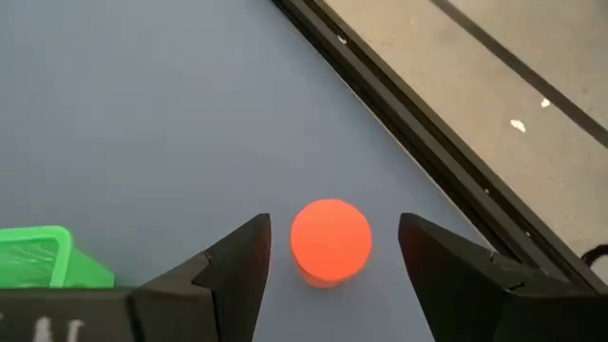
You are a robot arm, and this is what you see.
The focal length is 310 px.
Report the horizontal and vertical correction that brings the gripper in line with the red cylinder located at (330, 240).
left by 0.1 inches, then down by 0.1 inches
